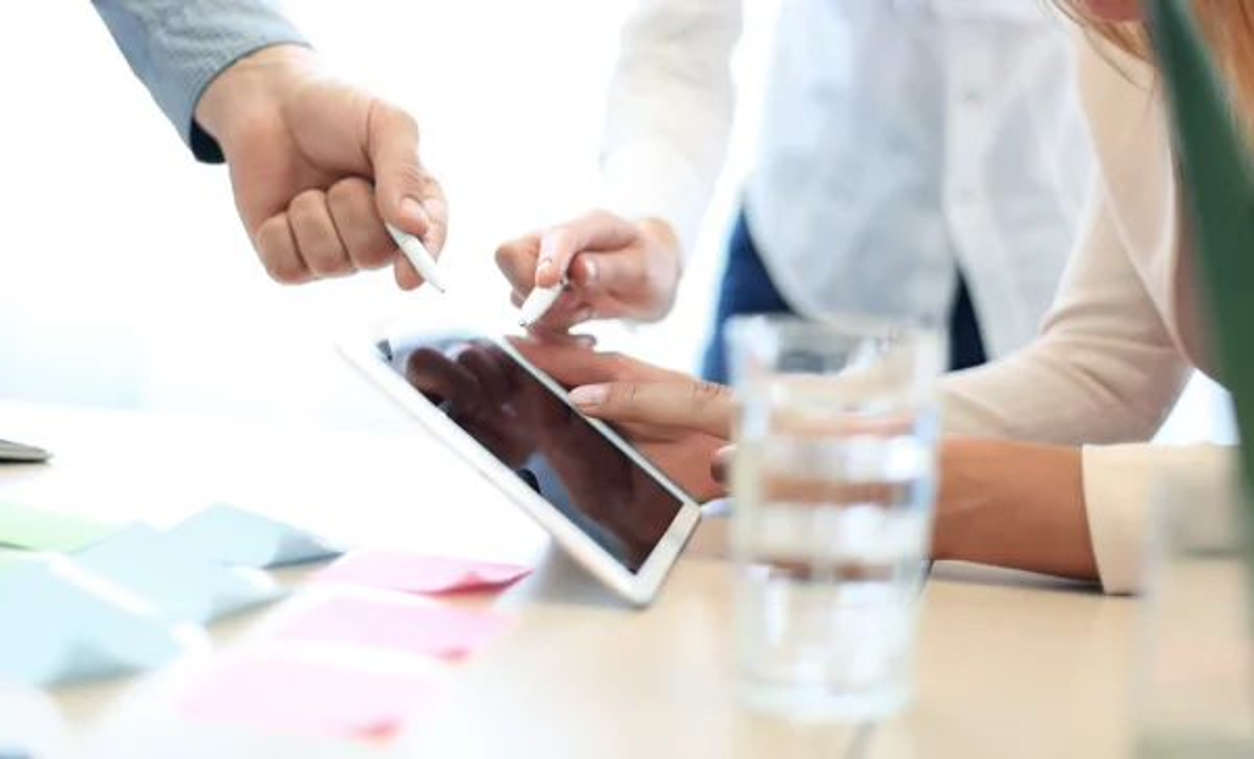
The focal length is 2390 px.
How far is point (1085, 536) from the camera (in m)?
1.053
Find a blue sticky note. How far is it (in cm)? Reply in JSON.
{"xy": [176, 576], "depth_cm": 96.9}
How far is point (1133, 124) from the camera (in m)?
1.367
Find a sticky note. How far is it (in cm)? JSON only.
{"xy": [308, 697], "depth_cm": 85.8}
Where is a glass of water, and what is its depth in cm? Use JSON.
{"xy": [832, 509], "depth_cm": 86.2}
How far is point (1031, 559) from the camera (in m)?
1.062
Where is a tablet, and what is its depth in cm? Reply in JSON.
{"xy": [538, 452], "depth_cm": 103.4}
